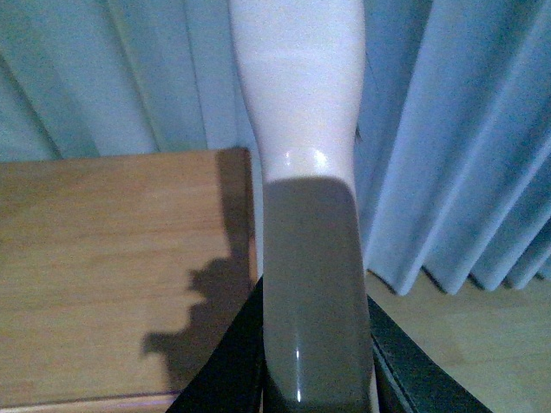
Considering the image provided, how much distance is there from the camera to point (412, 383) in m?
0.06

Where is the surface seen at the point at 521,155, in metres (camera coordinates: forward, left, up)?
(0.626, -0.451, 0.093)

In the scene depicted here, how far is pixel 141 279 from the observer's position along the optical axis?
1.375 ft

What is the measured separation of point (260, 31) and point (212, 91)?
1.531ft

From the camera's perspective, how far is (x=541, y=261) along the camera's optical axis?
832 millimetres

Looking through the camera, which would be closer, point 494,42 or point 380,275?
point 494,42

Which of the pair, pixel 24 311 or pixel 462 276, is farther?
pixel 462 276

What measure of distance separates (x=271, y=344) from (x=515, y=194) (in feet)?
2.47

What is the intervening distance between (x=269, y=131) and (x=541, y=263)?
3.324 ft

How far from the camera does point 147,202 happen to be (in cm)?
51.8

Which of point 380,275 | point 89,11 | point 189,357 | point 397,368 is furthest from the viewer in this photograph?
point 380,275

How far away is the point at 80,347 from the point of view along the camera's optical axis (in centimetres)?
36.3

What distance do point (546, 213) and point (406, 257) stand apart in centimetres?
29.3

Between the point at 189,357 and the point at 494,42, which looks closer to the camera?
the point at 189,357

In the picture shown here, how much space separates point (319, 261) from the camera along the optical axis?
0.07 metres

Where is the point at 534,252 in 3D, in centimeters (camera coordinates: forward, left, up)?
(83.0, -63.1, -11.3)

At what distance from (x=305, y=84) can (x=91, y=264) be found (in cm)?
43.7

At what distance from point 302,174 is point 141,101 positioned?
52.7cm

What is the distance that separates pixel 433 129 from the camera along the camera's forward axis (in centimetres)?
59.5

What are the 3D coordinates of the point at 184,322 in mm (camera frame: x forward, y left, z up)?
(380, 101, -128)

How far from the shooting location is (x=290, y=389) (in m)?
0.07

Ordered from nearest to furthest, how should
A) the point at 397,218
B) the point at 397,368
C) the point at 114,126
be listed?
the point at 397,368 < the point at 114,126 < the point at 397,218

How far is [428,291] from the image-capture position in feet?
3.23
